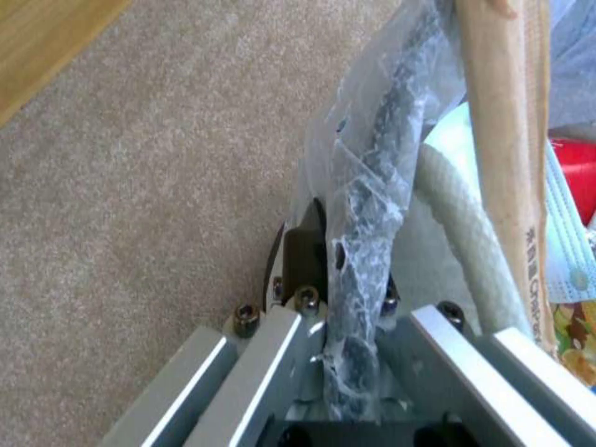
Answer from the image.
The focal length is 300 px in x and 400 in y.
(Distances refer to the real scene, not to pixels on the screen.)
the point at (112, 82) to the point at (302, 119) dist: 246 millimetres
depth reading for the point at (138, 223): 347 millimetres
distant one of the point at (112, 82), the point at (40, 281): The point at (112, 82)
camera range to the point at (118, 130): 370 millimetres
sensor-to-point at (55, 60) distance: 366 millimetres
